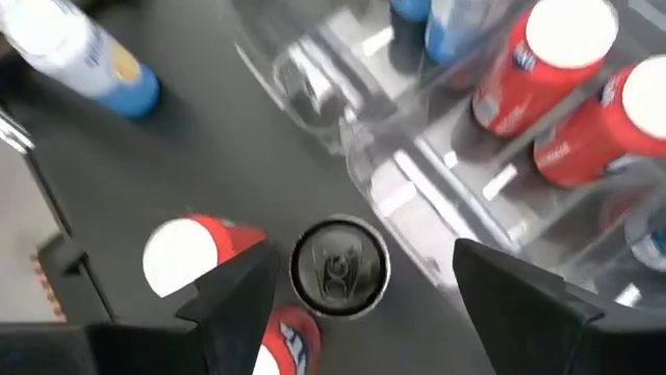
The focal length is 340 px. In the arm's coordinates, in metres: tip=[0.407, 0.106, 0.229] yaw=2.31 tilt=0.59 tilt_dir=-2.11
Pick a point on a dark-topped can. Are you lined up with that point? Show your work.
Dark-topped can: pixel (338, 265)
Where the gripper would land: (380, 251)
Error right in the picture: about -0.024 m
Error up in the picture: about -0.007 m
Picture right, in the arm's axes = (cos(yaw), sin(yaw)) = (cos(2.31), sin(2.31)) = (-0.674, 0.739)
Picture up, in the arm's axes = (-sin(yaw), cos(yaw)) = (-0.739, -0.674)
Move = error right * picture right + error up * picture up = -0.024 * (-0.674, 0.739) + (-0.007) * (-0.739, -0.674) = (0.021, -0.013) m
New position = tip + move = (0.407, 0.106) + (0.021, -0.013) = (0.428, 0.093) m
Distance to move = sqrt(0.021^2 + (-0.013)^2) = 0.025 m
Lined up (within 0.02 m)? 0.025 >= 0.02, so no
